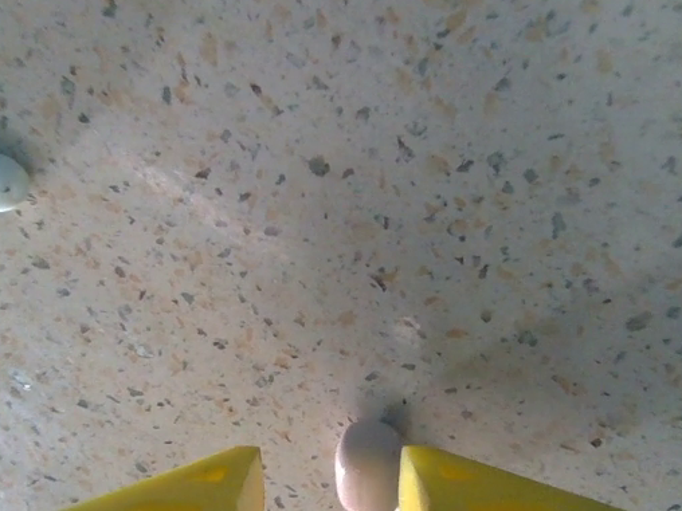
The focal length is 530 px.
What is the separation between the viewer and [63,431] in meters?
0.14

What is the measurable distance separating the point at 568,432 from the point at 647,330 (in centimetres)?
2.6

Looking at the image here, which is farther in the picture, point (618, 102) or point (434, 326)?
point (434, 326)

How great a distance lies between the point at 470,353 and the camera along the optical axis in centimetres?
10.3

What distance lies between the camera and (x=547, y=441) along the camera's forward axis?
0.349 feet

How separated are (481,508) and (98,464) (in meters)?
0.11

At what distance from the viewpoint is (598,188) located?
8.7cm

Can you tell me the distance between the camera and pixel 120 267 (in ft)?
0.37

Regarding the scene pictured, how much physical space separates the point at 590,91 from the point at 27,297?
0.409 feet

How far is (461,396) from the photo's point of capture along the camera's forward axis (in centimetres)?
10.7

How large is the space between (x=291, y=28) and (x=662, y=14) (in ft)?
0.18

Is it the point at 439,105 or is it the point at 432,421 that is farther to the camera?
the point at 432,421

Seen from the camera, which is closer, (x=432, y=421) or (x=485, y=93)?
(x=485, y=93)

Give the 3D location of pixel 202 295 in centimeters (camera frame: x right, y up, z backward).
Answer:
(-3.0, -0.9, -11.1)

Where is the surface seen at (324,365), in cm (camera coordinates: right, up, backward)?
(-0.4, -2.3, -11.1)

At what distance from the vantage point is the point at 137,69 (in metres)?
0.10

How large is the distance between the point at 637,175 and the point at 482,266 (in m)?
0.03

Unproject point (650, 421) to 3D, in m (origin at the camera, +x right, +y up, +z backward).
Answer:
(0.059, -0.032, -0.100)

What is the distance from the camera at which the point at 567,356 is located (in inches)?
3.88

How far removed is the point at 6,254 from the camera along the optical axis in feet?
0.39

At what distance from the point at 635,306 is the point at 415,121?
0.05 meters
